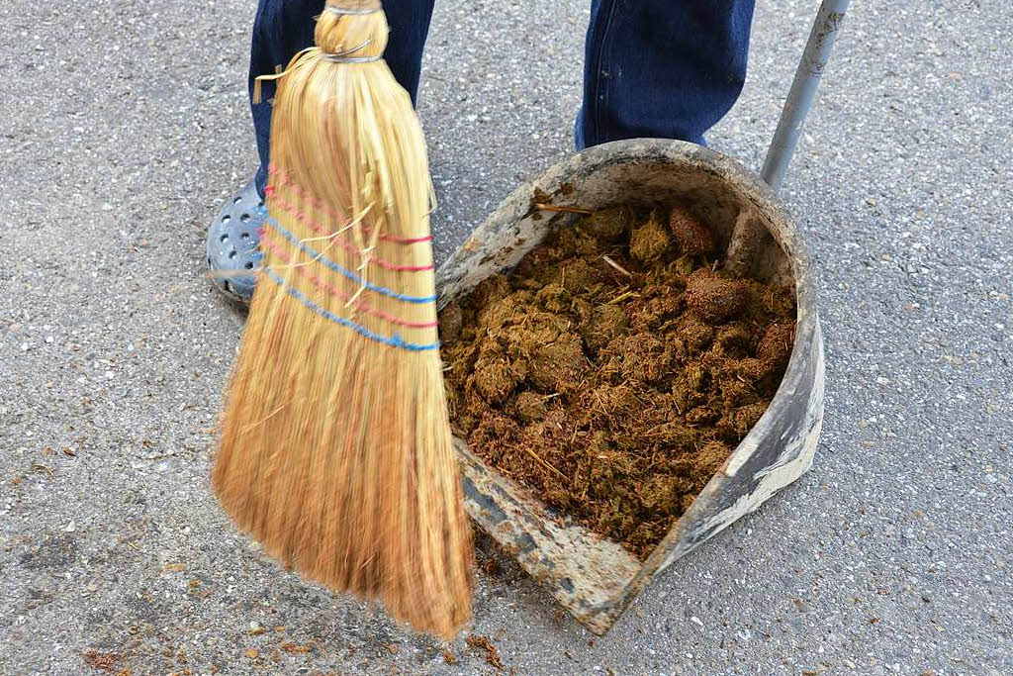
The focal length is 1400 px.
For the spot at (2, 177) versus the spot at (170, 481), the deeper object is the spot at (2, 177).
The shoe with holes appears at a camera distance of 1158 millimetres.
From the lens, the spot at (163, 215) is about 1226 millimetres away.
